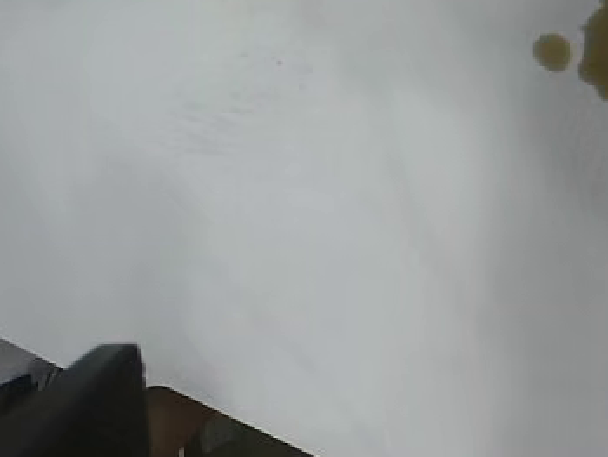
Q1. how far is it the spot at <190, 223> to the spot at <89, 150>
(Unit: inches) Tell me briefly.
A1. It's about 3.7 inches.

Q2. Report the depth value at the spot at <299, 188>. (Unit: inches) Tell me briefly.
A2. That's 17.4 inches.

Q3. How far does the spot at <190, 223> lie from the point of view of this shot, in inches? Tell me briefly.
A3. Maybe 19.8 inches.

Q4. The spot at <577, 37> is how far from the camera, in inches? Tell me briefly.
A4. Depth: 12.8 inches.

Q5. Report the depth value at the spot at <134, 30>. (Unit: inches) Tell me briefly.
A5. Depth: 19.8 inches.

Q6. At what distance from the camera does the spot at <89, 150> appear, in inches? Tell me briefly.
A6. Estimated at 21.8 inches.

